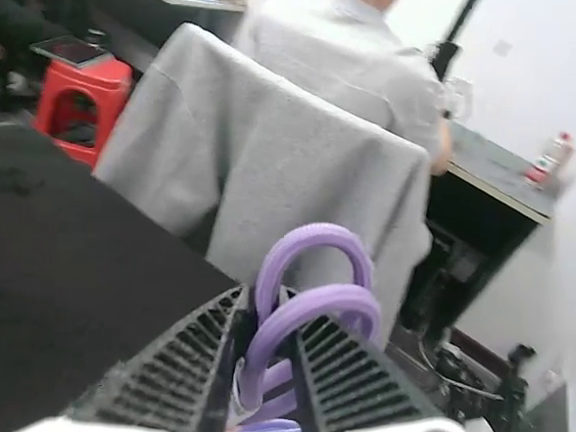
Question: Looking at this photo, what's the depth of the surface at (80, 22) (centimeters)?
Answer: 198.5 centimeters.

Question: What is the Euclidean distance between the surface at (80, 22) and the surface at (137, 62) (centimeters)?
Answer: 46.6 centimeters.

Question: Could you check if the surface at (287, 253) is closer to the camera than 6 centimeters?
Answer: Nope.

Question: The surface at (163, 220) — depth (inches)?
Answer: 35.0 inches.

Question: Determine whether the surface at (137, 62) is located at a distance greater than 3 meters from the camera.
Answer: Nope.

